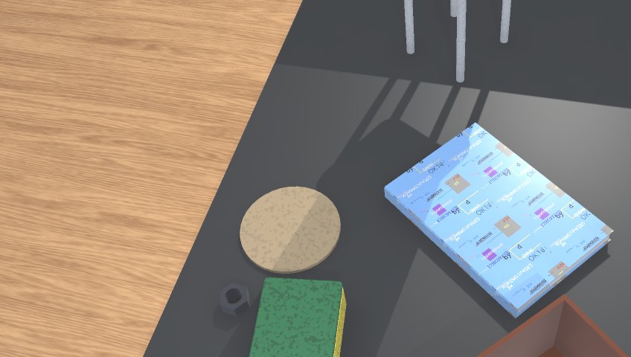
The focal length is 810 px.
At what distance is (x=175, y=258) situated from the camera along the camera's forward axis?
1728 millimetres

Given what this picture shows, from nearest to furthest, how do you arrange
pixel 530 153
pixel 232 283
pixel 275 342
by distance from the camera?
pixel 275 342 < pixel 232 283 < pixel 530 153

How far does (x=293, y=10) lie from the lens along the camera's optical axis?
85.02 inches

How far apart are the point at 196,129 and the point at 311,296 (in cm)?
128.0

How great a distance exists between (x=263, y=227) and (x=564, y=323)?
0.306 m

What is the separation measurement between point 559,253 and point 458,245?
9.1 centimetres

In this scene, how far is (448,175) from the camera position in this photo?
806mm

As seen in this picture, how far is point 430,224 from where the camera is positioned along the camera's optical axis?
30.46 inches

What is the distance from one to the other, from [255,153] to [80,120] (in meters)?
1.255

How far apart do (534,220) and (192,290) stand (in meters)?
0.333

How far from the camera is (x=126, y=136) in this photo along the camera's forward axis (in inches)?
77.18

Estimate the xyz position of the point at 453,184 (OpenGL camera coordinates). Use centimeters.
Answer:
(13.6, -0.6, -79.9)

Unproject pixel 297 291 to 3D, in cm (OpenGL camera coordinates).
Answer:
(-1.6, -10.1, -72.2)

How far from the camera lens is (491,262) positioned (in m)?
0.741

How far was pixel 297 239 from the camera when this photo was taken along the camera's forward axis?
0.799 metres

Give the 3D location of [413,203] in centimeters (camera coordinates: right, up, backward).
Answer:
(9.6, -2.4, -79.1)

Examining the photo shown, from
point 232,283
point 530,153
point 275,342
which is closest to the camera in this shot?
point 275,342

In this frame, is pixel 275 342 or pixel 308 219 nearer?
pixel 275 342

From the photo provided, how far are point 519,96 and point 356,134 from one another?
0.181 metres

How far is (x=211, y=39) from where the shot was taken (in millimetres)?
2130

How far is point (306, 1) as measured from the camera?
101.7 cm

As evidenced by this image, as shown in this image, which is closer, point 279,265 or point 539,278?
point 539,278
